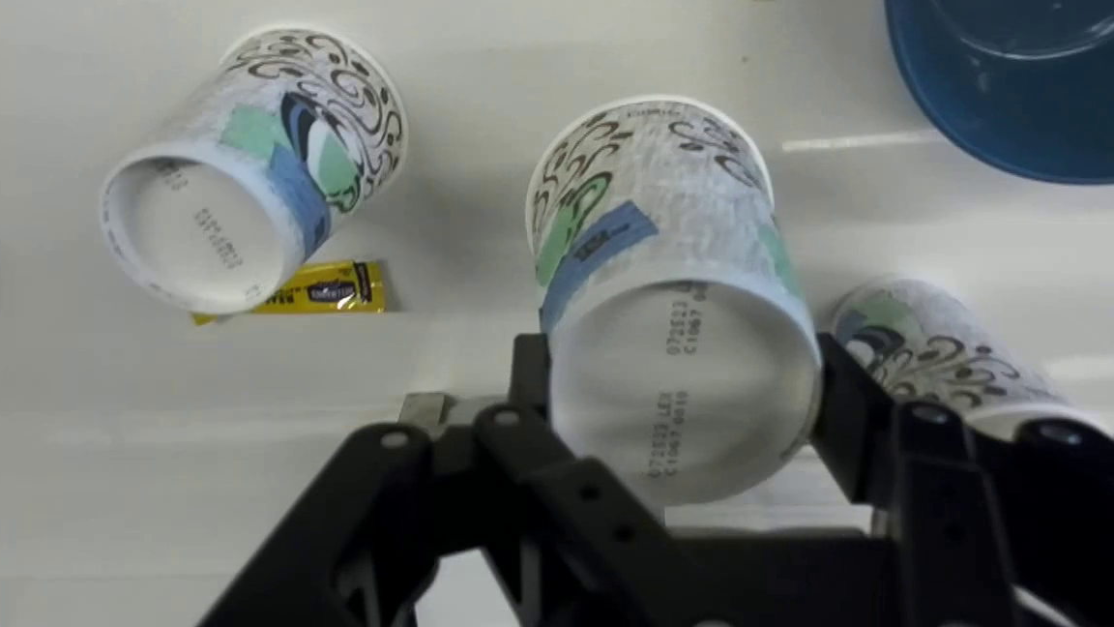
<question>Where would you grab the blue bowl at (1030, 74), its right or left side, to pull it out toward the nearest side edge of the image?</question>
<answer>Right</answer>
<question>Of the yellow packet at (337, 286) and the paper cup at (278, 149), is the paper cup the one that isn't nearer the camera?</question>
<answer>No</answer>
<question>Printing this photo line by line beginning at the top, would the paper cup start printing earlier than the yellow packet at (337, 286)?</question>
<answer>Yes</answer>
